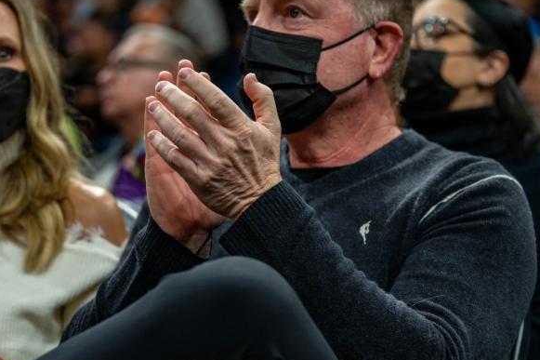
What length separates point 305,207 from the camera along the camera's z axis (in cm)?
412

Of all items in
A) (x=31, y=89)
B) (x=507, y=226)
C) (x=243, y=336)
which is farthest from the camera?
(x=31, y=89)

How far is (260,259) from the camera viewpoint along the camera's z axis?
411cm

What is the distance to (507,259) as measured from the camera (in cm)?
452

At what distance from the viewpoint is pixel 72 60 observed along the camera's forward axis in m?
16.3

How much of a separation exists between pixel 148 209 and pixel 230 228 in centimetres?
102

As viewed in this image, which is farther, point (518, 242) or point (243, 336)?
point (518, 242)

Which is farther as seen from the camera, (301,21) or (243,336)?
(301,21)

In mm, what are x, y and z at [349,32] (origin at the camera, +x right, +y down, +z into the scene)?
(171, -317, 5204)

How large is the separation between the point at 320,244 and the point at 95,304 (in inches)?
33.0

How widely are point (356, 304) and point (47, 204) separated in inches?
74.9

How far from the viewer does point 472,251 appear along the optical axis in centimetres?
448

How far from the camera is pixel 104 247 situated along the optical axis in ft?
18.8

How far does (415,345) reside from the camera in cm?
408

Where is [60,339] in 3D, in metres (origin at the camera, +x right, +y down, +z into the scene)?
(-0.46, 0.35, 5.32)

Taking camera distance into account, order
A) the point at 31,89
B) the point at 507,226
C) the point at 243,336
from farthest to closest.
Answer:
the point at 31,89
the point at 507,226
the point at 243,336

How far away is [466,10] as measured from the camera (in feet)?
23.7

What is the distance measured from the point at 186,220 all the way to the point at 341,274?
59 cm

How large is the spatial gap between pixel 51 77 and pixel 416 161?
1.37 metres

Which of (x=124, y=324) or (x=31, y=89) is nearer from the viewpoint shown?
(x=124, y=324)

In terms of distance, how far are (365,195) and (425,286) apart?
21.5 inches

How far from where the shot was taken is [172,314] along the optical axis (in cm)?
361

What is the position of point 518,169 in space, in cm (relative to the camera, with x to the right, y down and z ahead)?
(66, -3, 648)
